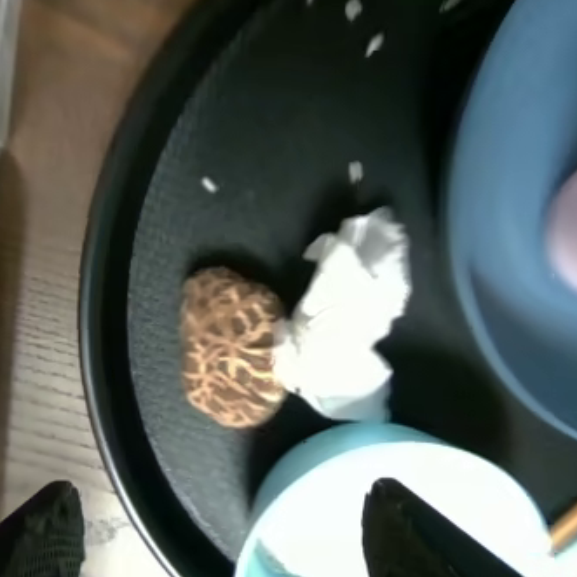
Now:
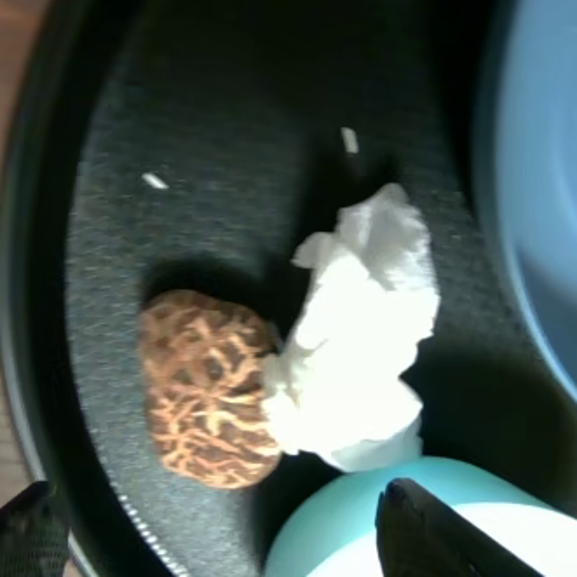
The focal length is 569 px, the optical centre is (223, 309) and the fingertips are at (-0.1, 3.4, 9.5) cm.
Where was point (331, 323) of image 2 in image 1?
[329, 297]
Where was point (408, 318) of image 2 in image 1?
[385, 300]
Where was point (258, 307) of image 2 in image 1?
[274, 287]
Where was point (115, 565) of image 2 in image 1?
[142, 495]
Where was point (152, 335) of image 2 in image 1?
[195, 296]
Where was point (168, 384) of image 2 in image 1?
[203, 333]
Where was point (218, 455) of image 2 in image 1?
[232, 396]
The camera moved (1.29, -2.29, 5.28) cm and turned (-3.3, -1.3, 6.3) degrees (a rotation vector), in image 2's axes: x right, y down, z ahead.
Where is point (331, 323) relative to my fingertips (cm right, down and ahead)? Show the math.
Match in image 1: (329, 297)
Lens distortion: small
With the camera's turn undone = (329, 297) rotated by (3.3, 1.3, -6.3) degrees = (339, 252)
Disparity in y = 252 - 323 = -71 px
Pixels from centre = 252 - 309 = -57 px
Depth = (focal length × move down - pixels from centre × move ahead) / disparity = (569 × (-2.29) - (-57) × 5.28) / (-71) = (-1303.01 - (-300.96)) / (-71) = -1002.05 / (-71) = 14.1 cm
Right of the camera = (x - centre x) × depth / focal length = (331 - 223) × 14.1 / 569 = 2.7 cm
Down from the camera = (y - centre y) × depth / focal length = (323 - 309) × 14.1 / 569 = 0.3 cm
Offset = (right, down, depth) - fingertips = (2.7, 0.3, 14.1) - (-0.1, 3.4, 9.5) = (2.8, -3.1, 4.6) cm
Would the fingertips close on that exact spot? no
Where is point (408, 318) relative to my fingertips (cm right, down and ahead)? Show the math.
Match in image 1: (385, 300)
Lens distortion: small
With the camera's turn undone = (385, 300) rotated by (3.3, 1.3, -6.3) degrees = (396, 248)
Disparity in y = 248 - 318 = -70 px
Pixels from centre = 248 - 309 = -61 px
Depth = (focal length × move down - pixels from centre × move ahead) / disparity = (569 × (-2.29) - (-61) × 5.28) / (-70) = (-1303.01 - (-322.08)) / (-70) = -980.93 / (-70) = 14.0 cm
Right of the camera = (x - centre x) × depth / focal length = (408 - 223) × 14.0 / 569 = 4.6 cm
Down from the camera = (y - centre y) × depth / focal length = (318 - 309) × 14.0 / 569 = 0.2 cm
Offset = (right, down, depth) - fingertips = (4.6, 0.2, 14.0) - (-0.1, 3.4, 9.5) = (4.7, -3.2, 4.5) cm
Would the fingertips close on that exact spot? no
